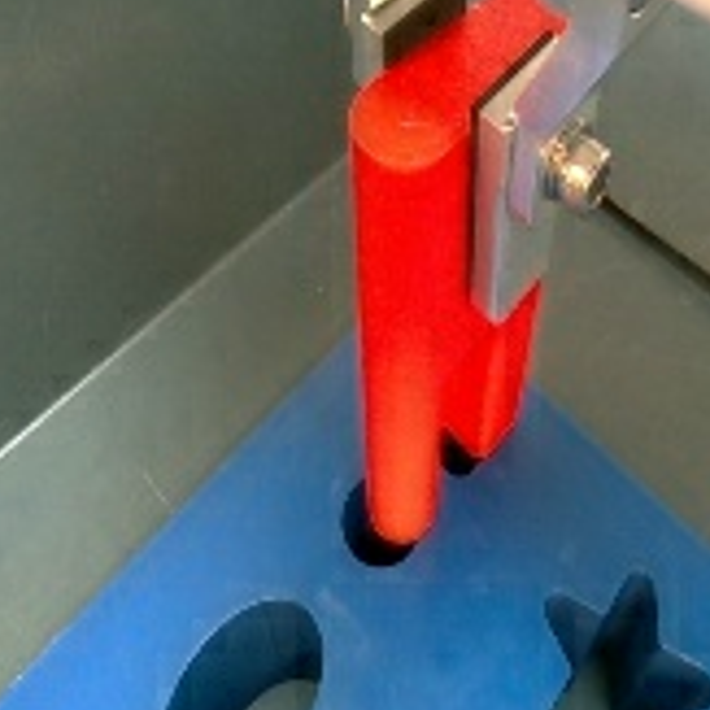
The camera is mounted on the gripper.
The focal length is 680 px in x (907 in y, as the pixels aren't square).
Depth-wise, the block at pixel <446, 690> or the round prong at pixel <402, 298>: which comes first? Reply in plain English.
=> the round prong
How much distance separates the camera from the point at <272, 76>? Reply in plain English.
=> Depth: 302 mm.
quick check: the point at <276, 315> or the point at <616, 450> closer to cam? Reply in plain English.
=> The point at <616, 450> is nearer the lens.
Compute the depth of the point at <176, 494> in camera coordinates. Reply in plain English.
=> It's roughly 258 mm from the lens.
